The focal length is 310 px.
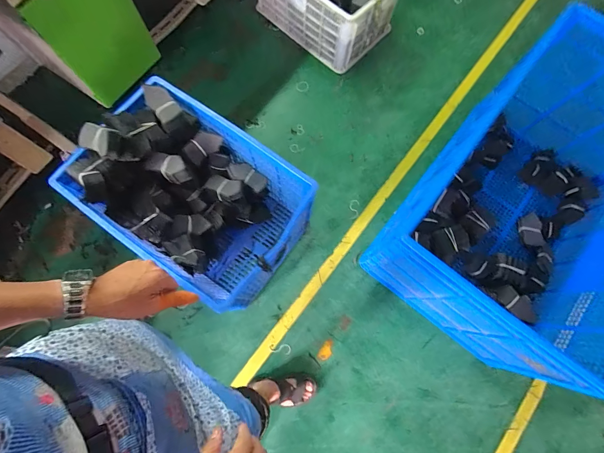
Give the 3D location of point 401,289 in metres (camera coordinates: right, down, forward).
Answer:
(0.382, 0.242, 1.184)

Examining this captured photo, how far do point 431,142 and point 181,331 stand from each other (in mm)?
1381

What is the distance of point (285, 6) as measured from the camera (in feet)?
4.750

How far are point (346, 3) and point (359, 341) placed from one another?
144.0cm

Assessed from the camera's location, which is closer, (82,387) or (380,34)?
(82,387)

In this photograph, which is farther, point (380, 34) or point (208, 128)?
point (380, 34)

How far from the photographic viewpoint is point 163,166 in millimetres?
1018

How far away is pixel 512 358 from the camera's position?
98.2cm

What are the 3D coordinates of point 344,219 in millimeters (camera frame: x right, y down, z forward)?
(186, -30, 1347)

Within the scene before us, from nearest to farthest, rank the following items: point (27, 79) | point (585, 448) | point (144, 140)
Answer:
point (144, 140) → point (585, 448) → point (27, 79)

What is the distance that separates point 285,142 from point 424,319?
3.206ft

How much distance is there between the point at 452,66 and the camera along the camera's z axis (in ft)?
5.077

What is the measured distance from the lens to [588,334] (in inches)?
35.66

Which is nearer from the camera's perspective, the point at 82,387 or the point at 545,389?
the point at 82,387

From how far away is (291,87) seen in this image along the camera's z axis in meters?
1.503

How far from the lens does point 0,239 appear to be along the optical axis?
4.257ft

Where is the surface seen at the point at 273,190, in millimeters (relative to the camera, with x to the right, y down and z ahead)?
(-118, -146, 1254)

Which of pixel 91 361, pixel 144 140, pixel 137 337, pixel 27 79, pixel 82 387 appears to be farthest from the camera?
pixel 27 79

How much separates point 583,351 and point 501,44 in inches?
56.94

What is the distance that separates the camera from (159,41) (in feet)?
5.213

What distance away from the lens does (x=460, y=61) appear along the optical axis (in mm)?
1559

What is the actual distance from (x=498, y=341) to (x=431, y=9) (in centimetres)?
168.9

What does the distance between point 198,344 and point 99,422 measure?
0.918 m
